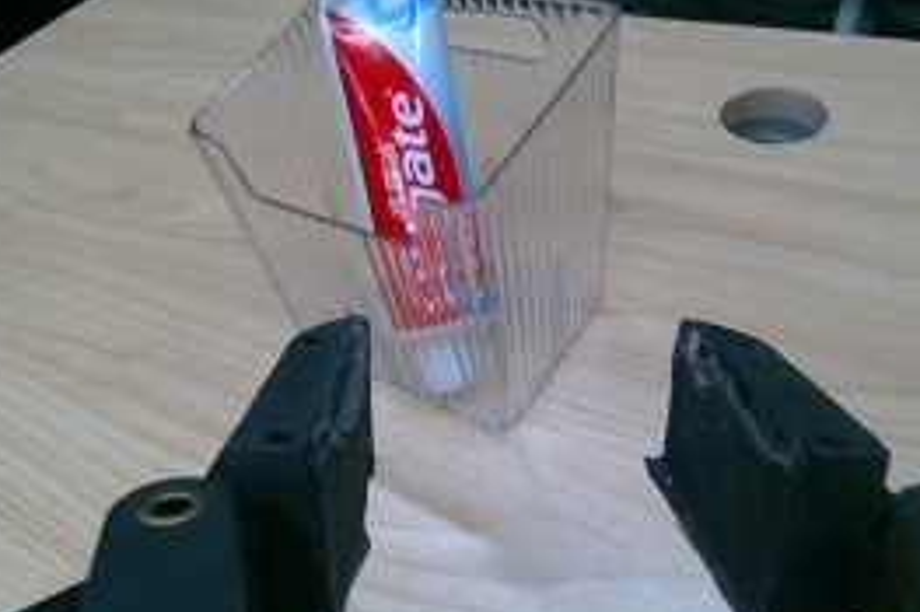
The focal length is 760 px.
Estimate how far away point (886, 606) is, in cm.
6.9
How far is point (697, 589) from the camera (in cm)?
22.3
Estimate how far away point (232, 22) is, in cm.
54.1
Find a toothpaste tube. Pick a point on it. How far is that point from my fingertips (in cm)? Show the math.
Where the fingertips would meet: pixel (520, 397), depth ~ 11.2 cm
Toothpaste tube: pixel (432, 274), depth ~ 21.5 cm
Ahead = object depth - fingertip depth = 21.5 - 11.2 = 10.3 cm
Right of the fingertips ~ -1.7 cm
Down from the fingertips ~ -2.9 cm
Distance = sqrt(ahead**2 + right**2 + down**2) = sqrt(10.3**2 + (-1.7)**2 + (-2.9)**2) = 10.8 cm
